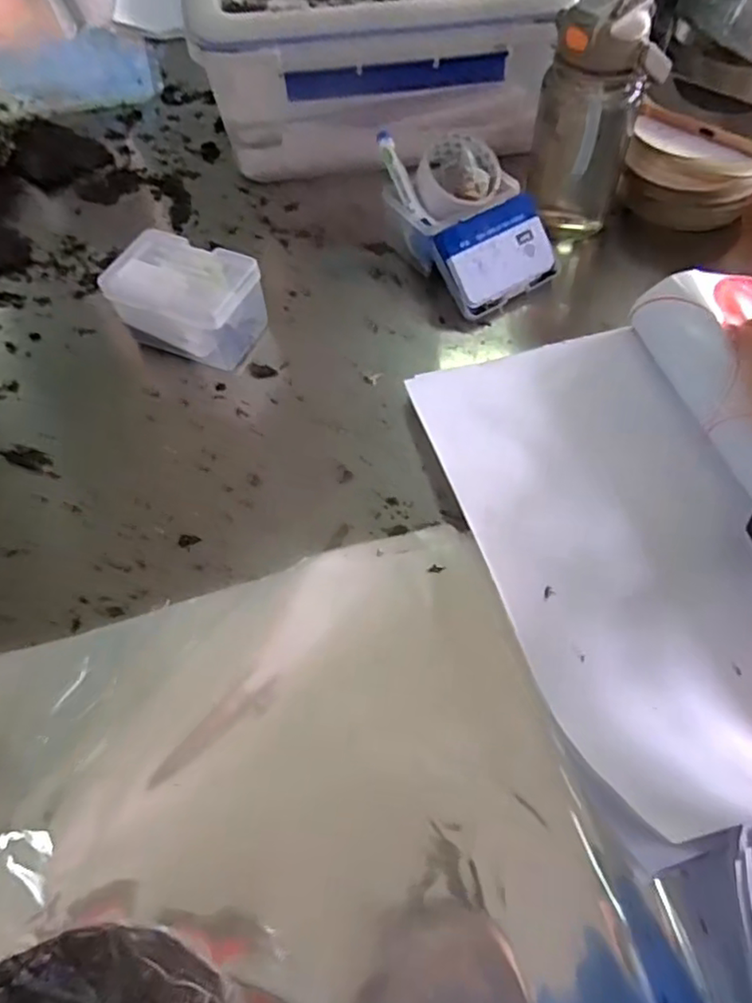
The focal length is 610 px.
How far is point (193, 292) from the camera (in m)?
0.56
